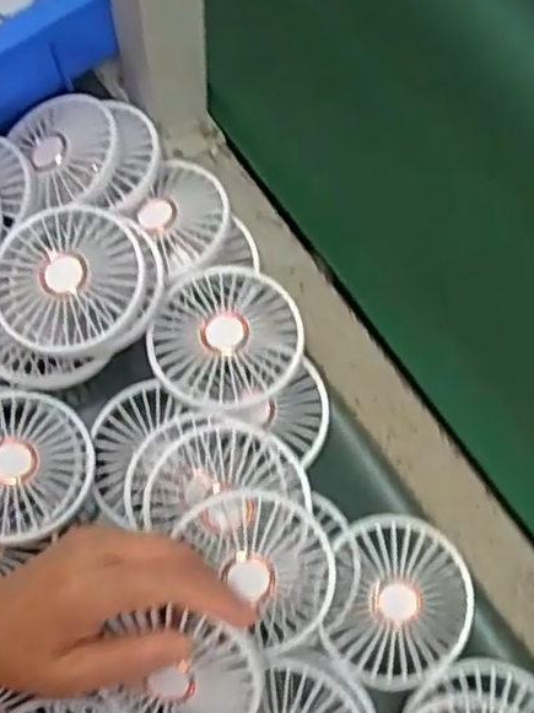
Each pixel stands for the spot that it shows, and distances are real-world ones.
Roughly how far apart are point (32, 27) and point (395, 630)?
1.275ft

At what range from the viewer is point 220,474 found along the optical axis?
15.63 inches

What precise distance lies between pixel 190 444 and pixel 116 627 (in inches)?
4.02

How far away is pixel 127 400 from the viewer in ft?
1.414

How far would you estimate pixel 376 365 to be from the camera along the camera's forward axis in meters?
0.457

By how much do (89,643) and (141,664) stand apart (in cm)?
2.8

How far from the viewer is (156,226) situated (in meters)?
0.452

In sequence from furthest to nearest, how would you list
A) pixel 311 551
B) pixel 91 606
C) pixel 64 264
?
pixel 64 264, pixel 311 551, pixel 91 606

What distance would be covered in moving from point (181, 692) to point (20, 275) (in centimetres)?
24.3

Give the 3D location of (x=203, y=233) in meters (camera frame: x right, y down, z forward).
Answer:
(-0.040, -0.072, 0.452)

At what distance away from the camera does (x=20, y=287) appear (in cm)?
41.1

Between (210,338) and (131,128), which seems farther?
(131,128)

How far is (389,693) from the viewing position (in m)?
0.392

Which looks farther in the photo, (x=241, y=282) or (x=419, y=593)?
(x=241, y=282)

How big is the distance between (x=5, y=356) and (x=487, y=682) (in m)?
0.321

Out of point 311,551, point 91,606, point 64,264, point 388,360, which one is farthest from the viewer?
point 388,360

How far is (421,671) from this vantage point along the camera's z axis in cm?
38.6

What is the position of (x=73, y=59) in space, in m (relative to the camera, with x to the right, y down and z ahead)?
(-0.123, -0.184, 0.476)

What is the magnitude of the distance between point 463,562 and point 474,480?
0.170 ft

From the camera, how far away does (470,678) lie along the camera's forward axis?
0.385m

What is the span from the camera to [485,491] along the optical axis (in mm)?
434

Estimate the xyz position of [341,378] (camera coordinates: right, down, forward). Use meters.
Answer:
(0.045, 0.015, 0.453)

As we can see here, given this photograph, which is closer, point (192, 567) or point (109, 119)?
point (192, 567)
